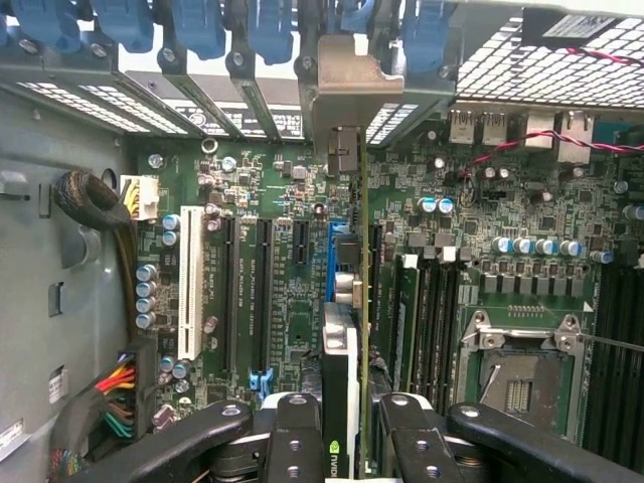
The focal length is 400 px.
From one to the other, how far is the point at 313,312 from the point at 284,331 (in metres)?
0.021

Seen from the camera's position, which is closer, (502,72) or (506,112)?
(502,72)

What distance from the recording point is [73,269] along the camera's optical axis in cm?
18.3

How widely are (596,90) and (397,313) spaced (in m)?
0.143

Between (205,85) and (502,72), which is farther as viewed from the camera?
(502,72)

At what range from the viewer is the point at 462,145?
22.3cm

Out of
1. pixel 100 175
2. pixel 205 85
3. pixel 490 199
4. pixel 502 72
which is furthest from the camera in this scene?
pixel 490 199

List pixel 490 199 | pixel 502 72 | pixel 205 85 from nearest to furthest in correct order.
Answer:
pixel 205 85 → pixel 502 72 → pixel 490 199

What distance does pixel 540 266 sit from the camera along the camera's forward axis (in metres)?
0.233

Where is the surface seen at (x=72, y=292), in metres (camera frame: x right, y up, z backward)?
(-0.115, -0.021, -0.182)

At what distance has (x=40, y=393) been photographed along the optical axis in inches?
6.44

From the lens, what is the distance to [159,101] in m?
0.151

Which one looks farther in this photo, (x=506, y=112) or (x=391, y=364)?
(x=391, y=364)

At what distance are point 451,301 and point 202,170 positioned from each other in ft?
0.532

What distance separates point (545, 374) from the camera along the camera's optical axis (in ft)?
0.780

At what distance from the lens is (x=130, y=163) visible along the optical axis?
225 mm

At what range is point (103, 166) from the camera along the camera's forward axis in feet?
0.662

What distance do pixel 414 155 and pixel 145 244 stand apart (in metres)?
0.162

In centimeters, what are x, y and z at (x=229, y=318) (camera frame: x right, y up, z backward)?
(-5.3, -4.2, -23.1)

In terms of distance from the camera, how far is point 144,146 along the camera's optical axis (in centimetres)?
22.3

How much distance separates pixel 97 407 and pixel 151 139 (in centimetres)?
14.1

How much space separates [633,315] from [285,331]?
209mm

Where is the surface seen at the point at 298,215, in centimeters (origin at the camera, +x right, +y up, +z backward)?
(-1.3, 1.7, -22.9)
